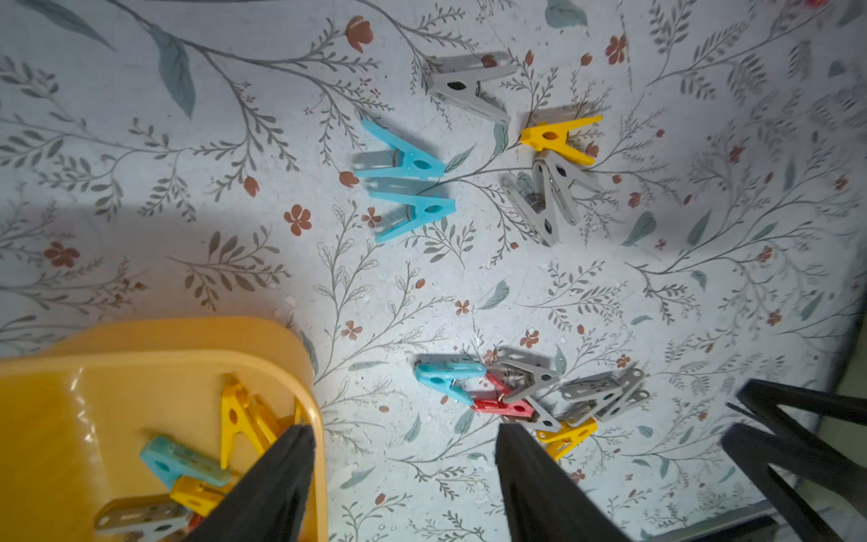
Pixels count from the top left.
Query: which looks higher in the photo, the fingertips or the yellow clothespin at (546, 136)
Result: the yellow clothespin at (546, 136)
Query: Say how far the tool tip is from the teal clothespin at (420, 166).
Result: around 14.9 cm
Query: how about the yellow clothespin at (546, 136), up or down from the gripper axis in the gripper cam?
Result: up
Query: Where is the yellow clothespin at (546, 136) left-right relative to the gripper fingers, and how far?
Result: right by 9.4 cm
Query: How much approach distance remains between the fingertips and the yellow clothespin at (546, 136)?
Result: around 16.6 cm
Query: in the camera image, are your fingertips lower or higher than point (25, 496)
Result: higher
